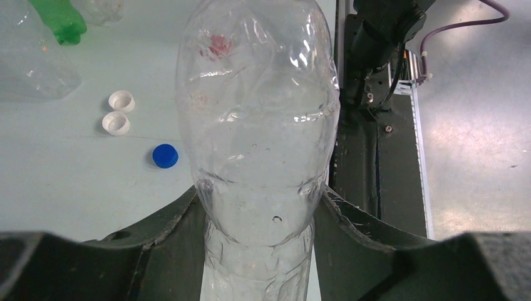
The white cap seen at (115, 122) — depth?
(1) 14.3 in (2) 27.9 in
(1) 14.3 in
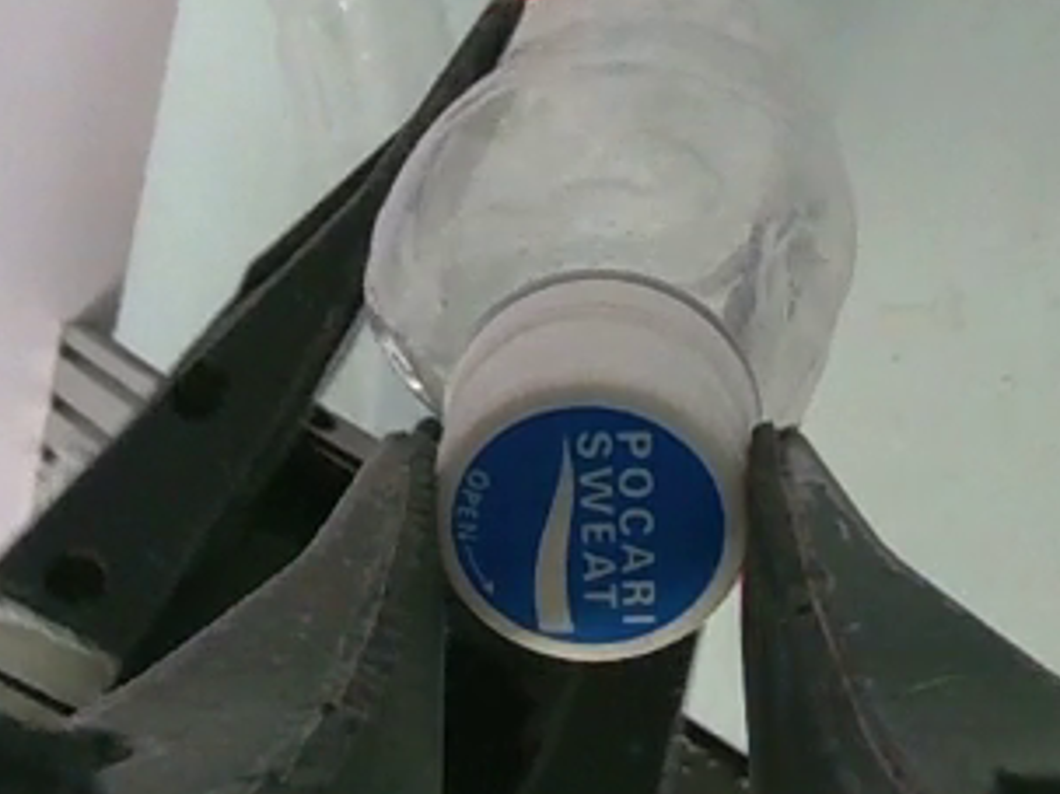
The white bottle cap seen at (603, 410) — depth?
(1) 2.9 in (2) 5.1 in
(2) 5.1 in
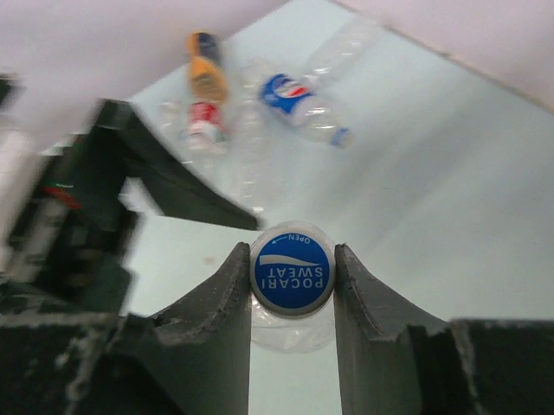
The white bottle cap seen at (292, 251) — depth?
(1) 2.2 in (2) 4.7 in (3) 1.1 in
(2) 4.7 in
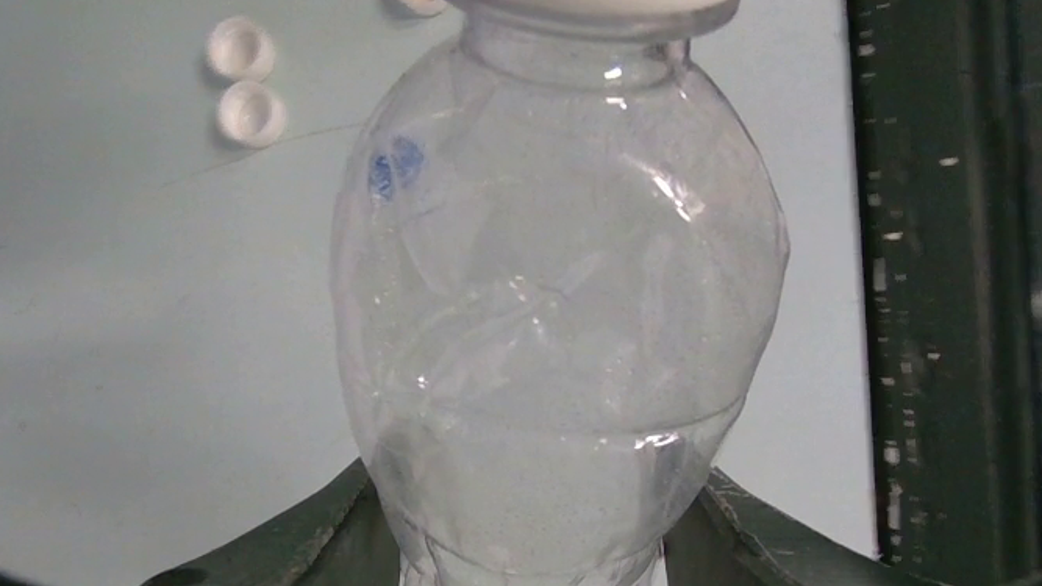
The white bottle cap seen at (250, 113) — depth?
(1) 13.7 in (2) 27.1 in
(1) 13.7 in
